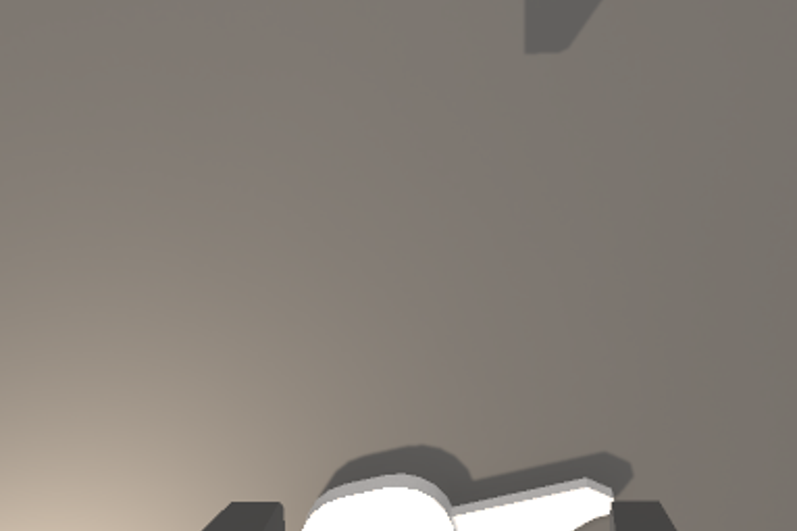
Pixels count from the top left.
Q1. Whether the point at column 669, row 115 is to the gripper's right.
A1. Yes

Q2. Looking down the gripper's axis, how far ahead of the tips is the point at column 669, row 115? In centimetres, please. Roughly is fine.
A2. 3 cm

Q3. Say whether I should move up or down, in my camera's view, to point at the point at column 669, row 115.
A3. Up

